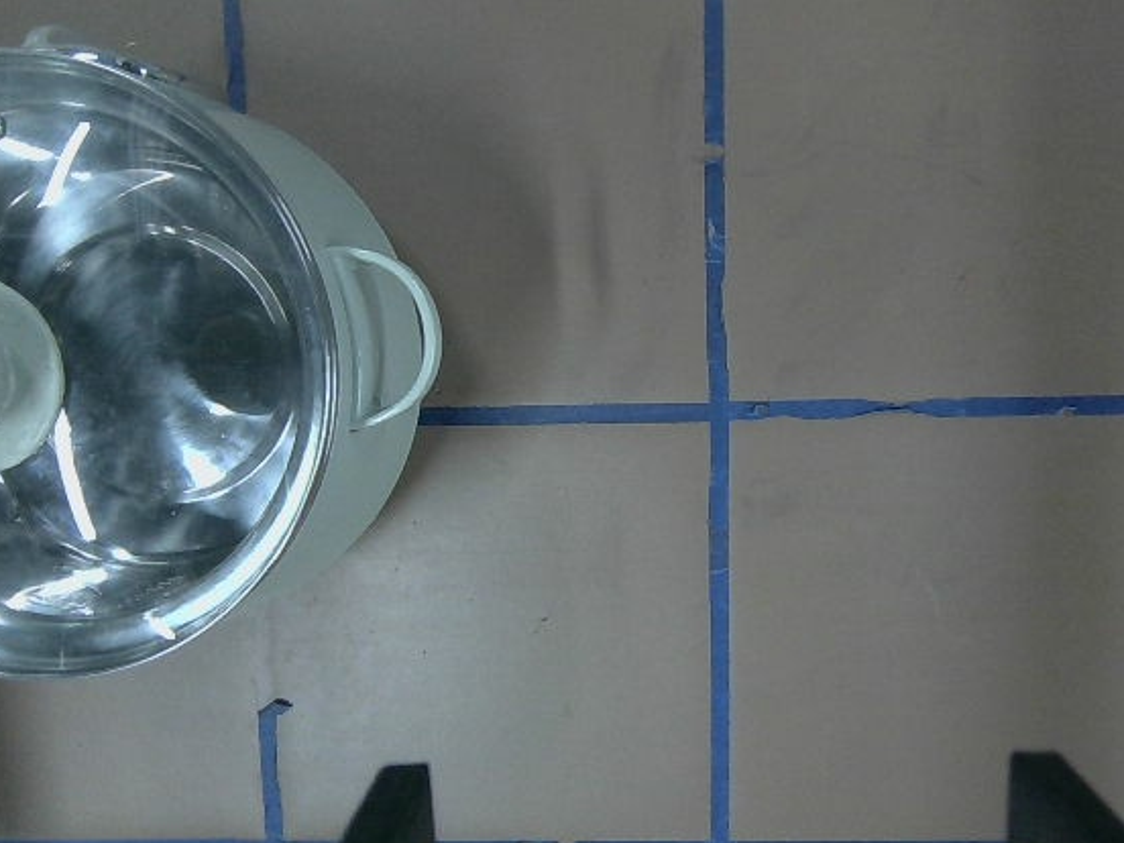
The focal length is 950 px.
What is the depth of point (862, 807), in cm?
50.3
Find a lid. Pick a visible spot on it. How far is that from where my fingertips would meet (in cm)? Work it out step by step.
Where the fingertips would meet: at (713, 778), depth: about 16.0 cm
Lid: at (161, 341), depth: about 45.0 cm
Ahead = object depth - fingertip depth = 45.0 - 16.0 = 29.0 cm
Right of the fingertips: about -24.1 cm
Down from the fingertips: about -10.4 cm
Total distance = sqrt(ahead^2 + right^2 + down^2) = sqrt(29.0^2 + (-24.1)^2 + (-10.4)^2) = 39.1 cm
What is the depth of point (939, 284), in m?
0.474
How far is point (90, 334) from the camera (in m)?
0.451
